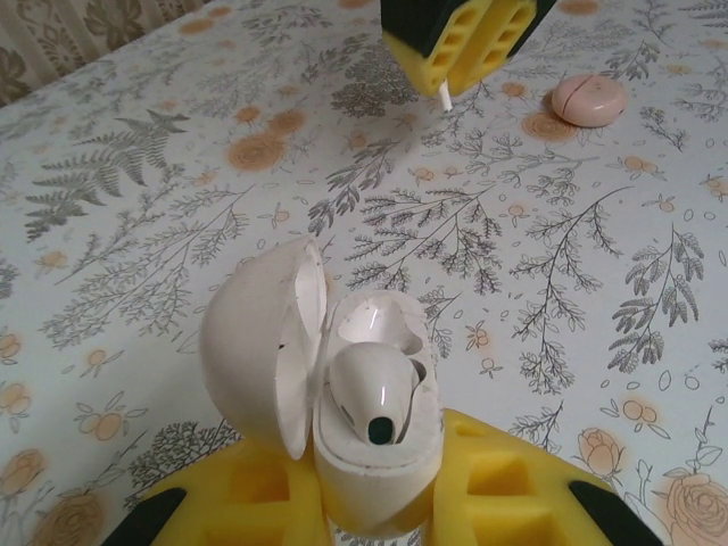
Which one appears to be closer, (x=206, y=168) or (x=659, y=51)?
(x=206, y=168)

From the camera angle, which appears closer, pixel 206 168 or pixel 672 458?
pixel 672 458

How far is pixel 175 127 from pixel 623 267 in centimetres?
34.7

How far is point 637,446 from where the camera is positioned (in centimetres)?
18.4

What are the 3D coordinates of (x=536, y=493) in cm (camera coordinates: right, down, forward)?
(2.3, 3.0, 6.0)

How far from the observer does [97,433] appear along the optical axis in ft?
0.677

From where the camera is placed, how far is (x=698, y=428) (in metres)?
0.186

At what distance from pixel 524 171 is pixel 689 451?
0.610ft

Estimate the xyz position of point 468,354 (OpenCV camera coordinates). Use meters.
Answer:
(0.049, 0.040, 0.217)

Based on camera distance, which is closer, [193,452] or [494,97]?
[193,452]

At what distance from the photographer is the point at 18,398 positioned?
221 millimetres

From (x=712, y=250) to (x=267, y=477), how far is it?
0.275 meters

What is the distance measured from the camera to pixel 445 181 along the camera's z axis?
29.8 centimetres

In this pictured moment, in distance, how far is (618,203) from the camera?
0.272m

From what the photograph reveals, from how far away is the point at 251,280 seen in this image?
0.071 m

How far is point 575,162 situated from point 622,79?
123mm

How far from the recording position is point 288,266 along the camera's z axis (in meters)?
0.075
